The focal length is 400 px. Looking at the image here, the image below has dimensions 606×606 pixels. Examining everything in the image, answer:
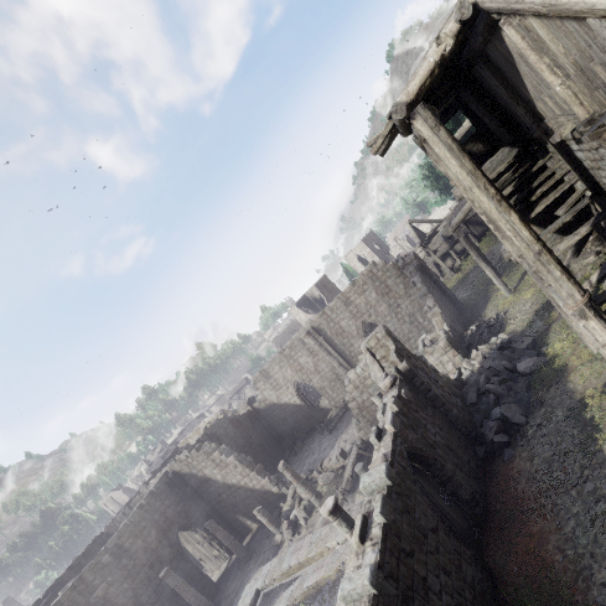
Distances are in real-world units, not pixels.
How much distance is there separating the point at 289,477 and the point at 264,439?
14709 mm

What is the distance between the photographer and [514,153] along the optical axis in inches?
430

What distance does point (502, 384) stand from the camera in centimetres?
1462

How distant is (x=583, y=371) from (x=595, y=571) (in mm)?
6406

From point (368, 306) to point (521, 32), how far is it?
23731 millimetres

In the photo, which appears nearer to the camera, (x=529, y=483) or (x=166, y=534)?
(x=529, y=483)

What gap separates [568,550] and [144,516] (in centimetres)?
2369

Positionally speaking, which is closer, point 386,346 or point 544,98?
point 544,98

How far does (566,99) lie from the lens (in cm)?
656

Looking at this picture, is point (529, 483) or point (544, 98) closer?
point (544, 98)

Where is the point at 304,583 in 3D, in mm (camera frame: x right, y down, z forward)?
(157, 12453, 17671)

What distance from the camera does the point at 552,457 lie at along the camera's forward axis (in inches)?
421

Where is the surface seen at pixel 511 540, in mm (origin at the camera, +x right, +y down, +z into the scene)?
(5465, 6209, 9846)

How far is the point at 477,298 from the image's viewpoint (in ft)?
88.5

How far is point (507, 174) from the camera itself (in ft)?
35.4

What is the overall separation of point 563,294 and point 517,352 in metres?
9.71

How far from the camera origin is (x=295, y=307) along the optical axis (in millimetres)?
62405

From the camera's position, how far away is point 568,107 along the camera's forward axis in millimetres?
7049

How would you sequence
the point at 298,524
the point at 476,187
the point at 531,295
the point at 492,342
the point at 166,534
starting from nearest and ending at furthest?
1. the point at 476,187
2. the point at 492,342
3. the point at 531,295
4. the point at 298,524
5. the point at 166,534

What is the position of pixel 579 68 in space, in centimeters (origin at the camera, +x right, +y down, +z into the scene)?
(427, -360, 572)

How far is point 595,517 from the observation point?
833 cm

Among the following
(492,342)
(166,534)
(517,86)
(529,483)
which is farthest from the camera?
(166,534)

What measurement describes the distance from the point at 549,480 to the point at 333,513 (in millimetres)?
6037
